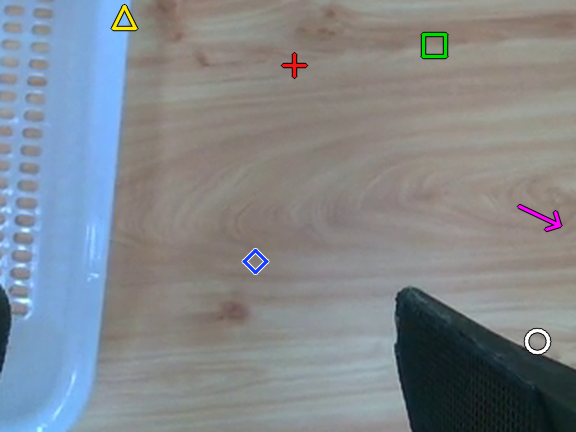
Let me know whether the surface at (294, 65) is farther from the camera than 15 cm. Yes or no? yes
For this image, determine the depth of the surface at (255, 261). 37.0 cm
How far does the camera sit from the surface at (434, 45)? 39.3 cm
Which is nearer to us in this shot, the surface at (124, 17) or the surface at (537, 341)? the surface at (124, 17)
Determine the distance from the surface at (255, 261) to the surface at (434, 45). 16.2 cm
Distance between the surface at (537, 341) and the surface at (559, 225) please 6.8 cm
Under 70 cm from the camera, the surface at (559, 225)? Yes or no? yes
